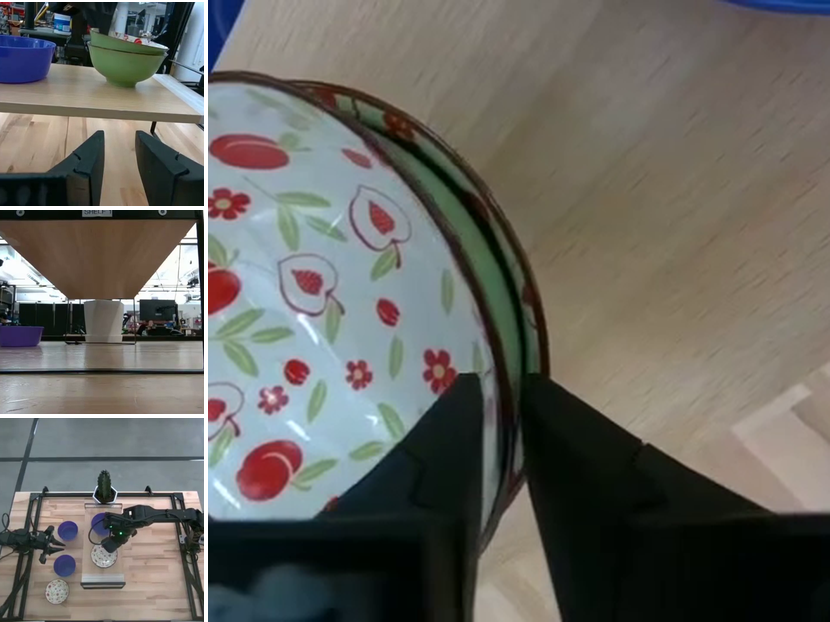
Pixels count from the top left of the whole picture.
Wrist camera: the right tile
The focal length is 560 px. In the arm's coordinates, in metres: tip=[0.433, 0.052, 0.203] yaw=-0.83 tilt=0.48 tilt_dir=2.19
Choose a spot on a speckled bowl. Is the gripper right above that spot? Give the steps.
Speckled bowl: pixel (282, 296)
Spot straight below the gripper: (605, 313)
Gap right in the image ≈ -0.077 m
Gap up in the image ≈ 0.007 m
Image right, in the arm's axes = (cos(yaw), sin(yaw)) = (cos(-0.83), sin(-0.83)) = (0.675, -0.738)
Image up, in the arm's axes = (-sin(yaw), cos(yaw)) = (0.738, 0.675)
Move = gap right · image right + gap up · image up = -0.077 · (0.675, -0.738) + 0.007 · (0.738, 0.675) = (-0.047, 0.062) m
New position = tip + move = (0.433, 0.052) + (-0.047, 0.062) = (0.386, 0.114) m
Distance to move = √((-0.047)² + 0.062²) = 0.078 m
Lined up (within 0.02 m)? 0.078 ≥ 0.02, so no
